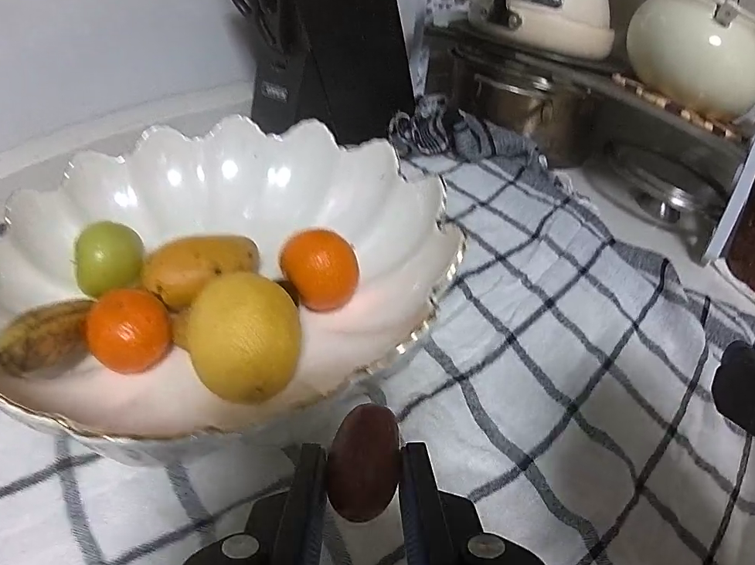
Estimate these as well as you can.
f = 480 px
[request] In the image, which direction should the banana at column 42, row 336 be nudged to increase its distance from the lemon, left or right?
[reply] left
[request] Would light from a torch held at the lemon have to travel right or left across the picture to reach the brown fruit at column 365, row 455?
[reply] right
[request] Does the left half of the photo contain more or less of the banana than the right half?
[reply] more
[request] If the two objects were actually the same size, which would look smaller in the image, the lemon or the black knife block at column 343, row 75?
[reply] the black knife block
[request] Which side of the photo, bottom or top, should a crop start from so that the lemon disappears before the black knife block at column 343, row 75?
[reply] bottom
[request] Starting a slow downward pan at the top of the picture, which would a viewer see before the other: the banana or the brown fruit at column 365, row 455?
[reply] the banana
